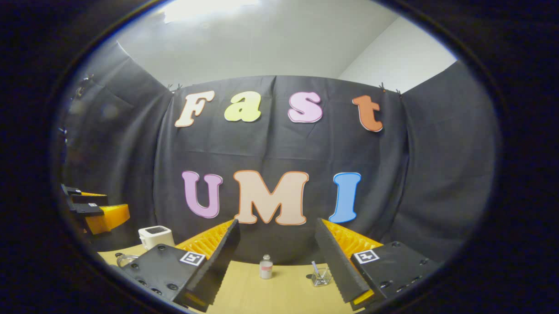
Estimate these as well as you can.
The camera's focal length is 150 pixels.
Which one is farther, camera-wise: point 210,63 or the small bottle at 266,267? I'd go with point 210,63.
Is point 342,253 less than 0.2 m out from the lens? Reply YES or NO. YES
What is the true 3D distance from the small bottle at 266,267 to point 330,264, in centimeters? Straight line: 61.6 cm.
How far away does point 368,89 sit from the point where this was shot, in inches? Somewhere near 36.7 in.
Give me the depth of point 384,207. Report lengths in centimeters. It's about 72.6 cm away.
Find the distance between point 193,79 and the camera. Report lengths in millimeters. I'd say 2405 mm.
